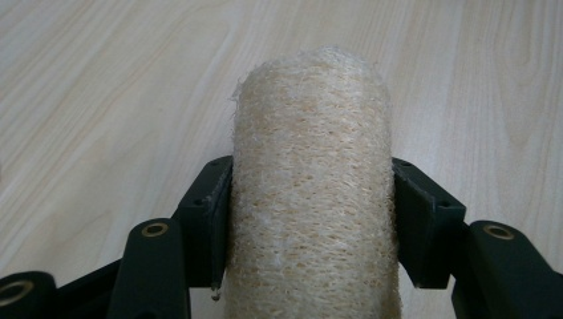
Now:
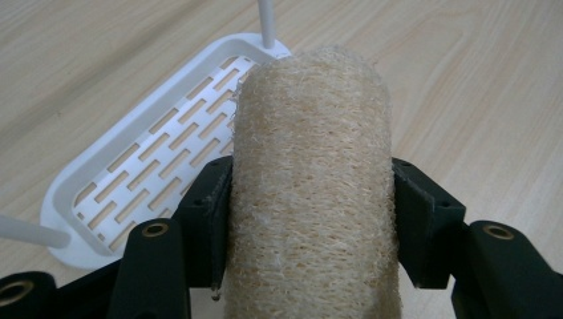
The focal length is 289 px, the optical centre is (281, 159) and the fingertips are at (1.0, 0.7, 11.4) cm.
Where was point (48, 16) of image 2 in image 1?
out of view
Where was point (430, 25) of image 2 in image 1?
[193, 25]
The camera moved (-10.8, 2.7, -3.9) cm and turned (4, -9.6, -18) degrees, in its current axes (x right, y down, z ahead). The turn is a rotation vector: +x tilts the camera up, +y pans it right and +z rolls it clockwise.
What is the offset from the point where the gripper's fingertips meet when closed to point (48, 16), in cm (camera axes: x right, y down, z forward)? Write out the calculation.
Same point in image 1: out of view, so can't triangulate
Depth by eye ≈ 22.2 cm
Right of the camera ≈ -18.1 cm
Down from the camera ≈ -11.1 cm
Offset = (right, down, depth) − fingertips = (-18.1, -11.1, 22.2) − (1.0, 0.7, 11.4) = (-19.1, -11.8, 10.8) cm
Between the fingers? no
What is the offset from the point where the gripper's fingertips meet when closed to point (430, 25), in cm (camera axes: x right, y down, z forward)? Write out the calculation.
Same point in image 1: (193, 25)
Lens distortion: small
Without the rotation = (193, 25) rotated by (-4, 9.6, 18) degrees = (285, 39)
Disparity in x = 285 − 430 = -145 px
Pixels from centre = 285 − 281 = 4 px
Depth = (focal length × move right − pixels from centre × move ahead) / disparity = (289 × (-10.8) − 4 × (-3.9)) / (-145) = (-3121.2 − (-15.6)) / (-145) = -3105.6 / (-145) = 21.4 cm
Right of the camera ≈ 11.2 cm
Down from the camera ≈ -10.0 cm
Offset = (right, down, depth) − fingertips = (11.2, -10.0, 21.4) − (1.0, 0.7, 11.4) = (10.2, -10.7, 10.0) cm
Between the fingers? no
